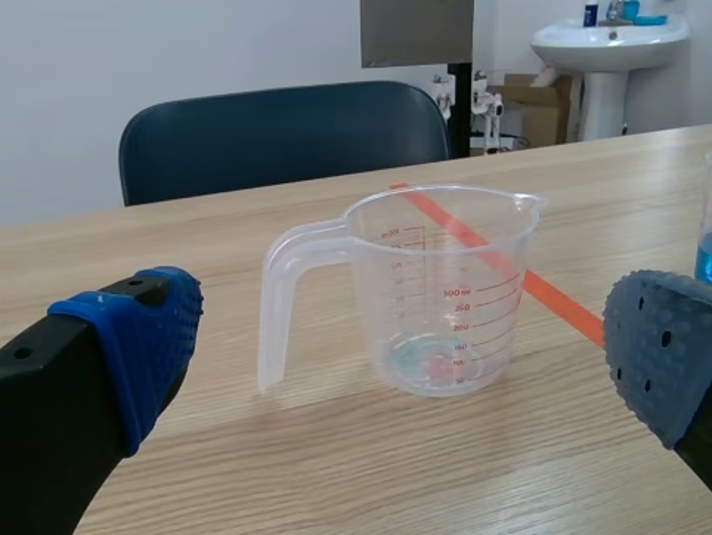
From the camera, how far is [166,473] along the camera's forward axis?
25.0 cm

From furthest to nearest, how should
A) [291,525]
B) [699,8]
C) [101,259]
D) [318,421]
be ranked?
[699,8] → [101,259] → [318,421] → [291,525]

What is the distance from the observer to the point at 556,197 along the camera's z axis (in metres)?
0.559

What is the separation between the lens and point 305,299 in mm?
396

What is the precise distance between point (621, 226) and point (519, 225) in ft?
0.797

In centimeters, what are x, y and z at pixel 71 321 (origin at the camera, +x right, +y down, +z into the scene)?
(-4.3, 0.8, 8.7)

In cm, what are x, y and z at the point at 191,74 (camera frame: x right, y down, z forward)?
(-41.8, -48.8, 149.2)

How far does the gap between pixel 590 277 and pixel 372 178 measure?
12.05 inches

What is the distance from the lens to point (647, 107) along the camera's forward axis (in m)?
2.239

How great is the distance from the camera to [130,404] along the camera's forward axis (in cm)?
9.6

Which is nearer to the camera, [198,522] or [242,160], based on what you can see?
[198,522]

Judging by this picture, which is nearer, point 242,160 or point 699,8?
point 242,160

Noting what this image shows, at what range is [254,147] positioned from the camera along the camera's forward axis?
0.732m

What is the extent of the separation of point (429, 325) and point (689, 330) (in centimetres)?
17.2

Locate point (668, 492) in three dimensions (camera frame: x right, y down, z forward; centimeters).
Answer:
(12.4, 8.9, 22.5)

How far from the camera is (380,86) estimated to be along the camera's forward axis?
29.80 inches

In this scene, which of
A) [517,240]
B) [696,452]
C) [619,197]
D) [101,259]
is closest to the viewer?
[696,452]

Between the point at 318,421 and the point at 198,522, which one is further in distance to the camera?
the point at 318,421

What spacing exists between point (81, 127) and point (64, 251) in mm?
1035

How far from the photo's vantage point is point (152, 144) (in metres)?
0.713

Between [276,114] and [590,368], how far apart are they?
546 millimetres

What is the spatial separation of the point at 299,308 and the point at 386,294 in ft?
0.453

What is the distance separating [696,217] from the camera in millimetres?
491
